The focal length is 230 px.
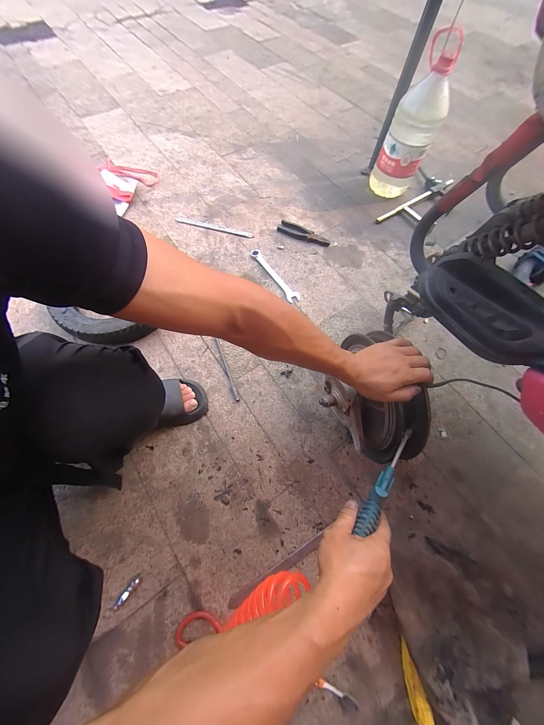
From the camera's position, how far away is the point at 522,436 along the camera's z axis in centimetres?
59.4

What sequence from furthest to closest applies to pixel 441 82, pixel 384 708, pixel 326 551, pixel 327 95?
pixel 327 95
pixel 441 82
pixel 384 708
pixel 326 551

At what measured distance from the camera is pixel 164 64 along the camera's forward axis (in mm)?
1156

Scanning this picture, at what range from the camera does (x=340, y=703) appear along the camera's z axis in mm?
413

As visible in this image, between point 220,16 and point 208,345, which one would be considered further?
point 220,16

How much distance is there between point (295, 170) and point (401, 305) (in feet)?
2.77

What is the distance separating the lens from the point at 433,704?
387 mm

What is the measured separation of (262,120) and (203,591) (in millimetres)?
1711

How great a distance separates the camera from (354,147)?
106.1cm

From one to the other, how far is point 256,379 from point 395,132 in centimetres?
96.2

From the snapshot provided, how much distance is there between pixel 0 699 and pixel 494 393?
3.205ft

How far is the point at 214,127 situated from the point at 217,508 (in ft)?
4.79

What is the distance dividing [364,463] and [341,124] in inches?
59.45

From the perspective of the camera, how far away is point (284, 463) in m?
0.56

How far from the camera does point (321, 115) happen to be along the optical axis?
116.5 centimetres

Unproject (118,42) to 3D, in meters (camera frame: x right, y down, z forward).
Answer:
(-0.770, -1.604, 1.161)

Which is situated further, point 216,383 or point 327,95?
point 327,95

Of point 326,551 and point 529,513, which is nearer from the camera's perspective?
point 326,551

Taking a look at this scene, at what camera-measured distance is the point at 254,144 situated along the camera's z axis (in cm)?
101.6

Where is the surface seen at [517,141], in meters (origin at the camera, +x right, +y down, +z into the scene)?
(0.290, -0.261, 0.274)

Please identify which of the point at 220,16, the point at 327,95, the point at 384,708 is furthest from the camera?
the point at 220,16

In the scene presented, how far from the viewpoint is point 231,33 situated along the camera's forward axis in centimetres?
141.3

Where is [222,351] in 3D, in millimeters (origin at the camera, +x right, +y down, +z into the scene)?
(-142, -32, 663)
